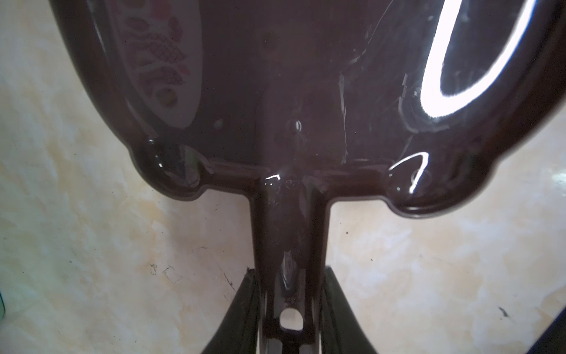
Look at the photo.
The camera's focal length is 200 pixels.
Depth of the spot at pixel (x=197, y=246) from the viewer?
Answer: The spot at pixel (x=197, y=246) sits about 128 millimetres away.
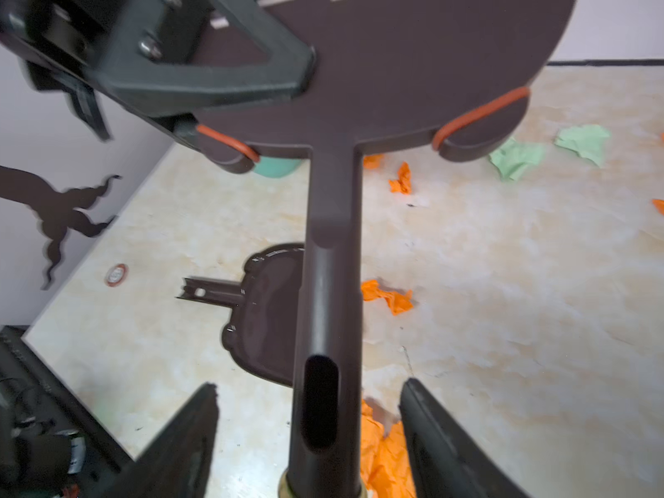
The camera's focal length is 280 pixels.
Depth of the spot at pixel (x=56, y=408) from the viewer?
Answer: The spot at pixel (x=56, y=408) sits about 364 millimetres away.
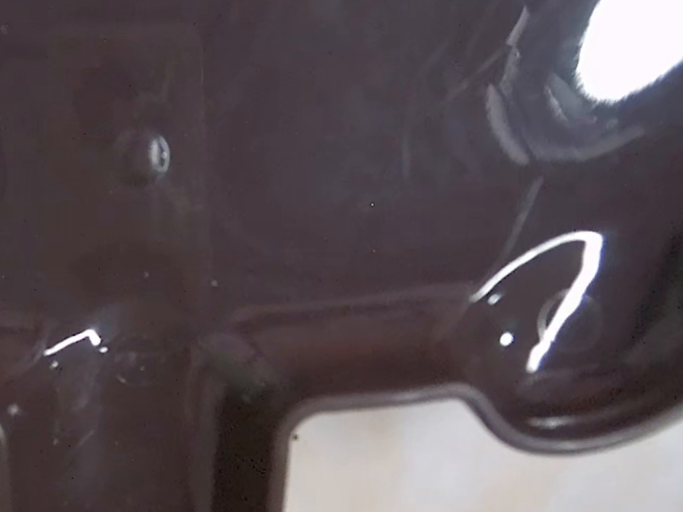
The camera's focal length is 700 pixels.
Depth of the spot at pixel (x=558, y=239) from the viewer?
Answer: The spot at pixel (x=558, y=239) sits about 93 millimetres away.
